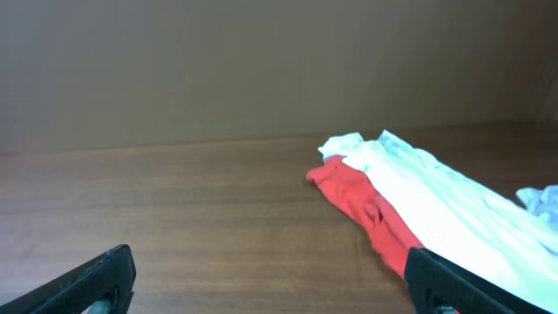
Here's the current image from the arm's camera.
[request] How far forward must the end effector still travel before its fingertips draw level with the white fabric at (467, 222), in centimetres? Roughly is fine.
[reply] 18 centimetres
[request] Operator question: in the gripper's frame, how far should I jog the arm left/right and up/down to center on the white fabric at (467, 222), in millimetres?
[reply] right: 210 millimetres, down: 124 millimetres
